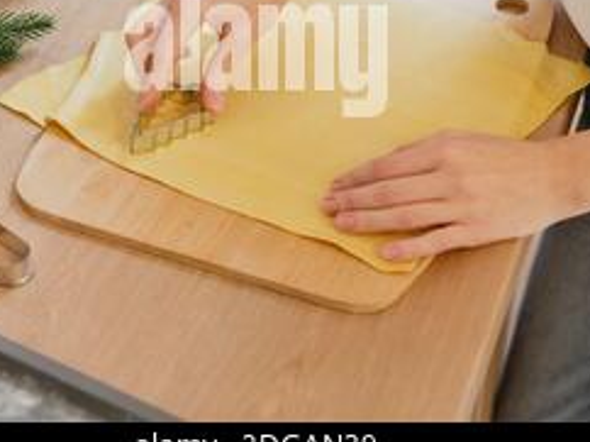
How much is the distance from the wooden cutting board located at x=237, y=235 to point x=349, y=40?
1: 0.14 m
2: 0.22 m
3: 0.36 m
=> 2: 0.22 m
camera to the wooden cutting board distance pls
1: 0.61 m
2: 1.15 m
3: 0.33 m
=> 2: 1.15 m
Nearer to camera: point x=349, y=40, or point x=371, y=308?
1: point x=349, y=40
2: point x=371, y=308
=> 2: point x=371, y=308
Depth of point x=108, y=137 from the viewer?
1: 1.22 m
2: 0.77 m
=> 1: 1.22 m
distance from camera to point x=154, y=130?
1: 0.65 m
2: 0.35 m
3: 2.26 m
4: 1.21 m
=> 4: 1.21 m
